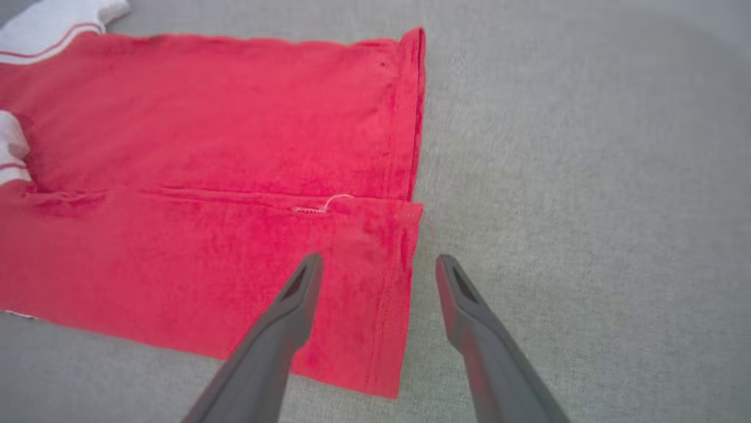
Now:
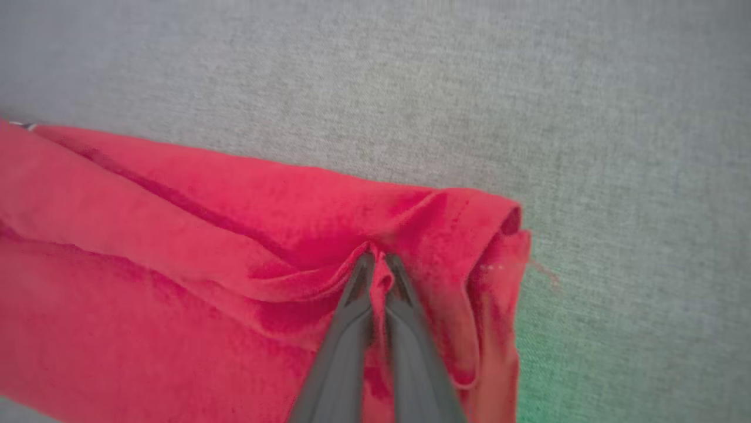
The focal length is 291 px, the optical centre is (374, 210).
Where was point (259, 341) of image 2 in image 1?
[266, 267]
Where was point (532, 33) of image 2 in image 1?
[426, 88]
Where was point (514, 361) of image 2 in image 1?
[409, 262]
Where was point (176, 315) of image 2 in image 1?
[210, 256]
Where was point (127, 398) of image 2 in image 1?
[176, 311]
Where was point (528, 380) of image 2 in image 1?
[422, 279]
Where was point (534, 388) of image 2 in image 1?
[425, 283]
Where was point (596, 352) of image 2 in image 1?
[458, 261]
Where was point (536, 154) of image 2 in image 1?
[426, 157]
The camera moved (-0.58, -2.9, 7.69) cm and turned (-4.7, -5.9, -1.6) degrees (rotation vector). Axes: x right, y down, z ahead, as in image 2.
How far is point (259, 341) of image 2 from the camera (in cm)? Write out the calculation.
Match in image 1: (266, 267)
Lens distortion: small
Without the rotation = (266, 267) rotated by (4.7, 5.9, 1.6) degrees = (299, 239)
Shift in y = 239 - 341 = -102 px
Pixels from centre = 239 - 210 = 29 px
Depth = (focal length * move down - pixels from centre * move ahead) / shift = (291 * (-2.9) - 29 * 7.69) / (-102) = (-843.9 - 223.01) / (-102) = -1066.91 / (-102) = 10.5 cm
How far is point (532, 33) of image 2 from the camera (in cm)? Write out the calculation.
Match in image 1: (426, 88)
Lens distortion: small
Without the rotation = (426, 88) rotated by (4.7, 5.9, 1.6) degrees = (464, 57)
Shift in x = 464 - 532 = -68 px
Pixels from centre = 464 - 374 = 90 px
Depth = (focal length * move right - pixels from centre * move ahead) / shift = (291 * (-0.58) - 90 * 7.69) / (-68) = (-168.78 - 692.1) / (-68) = -860.88 / (-68) = 12.7 cm
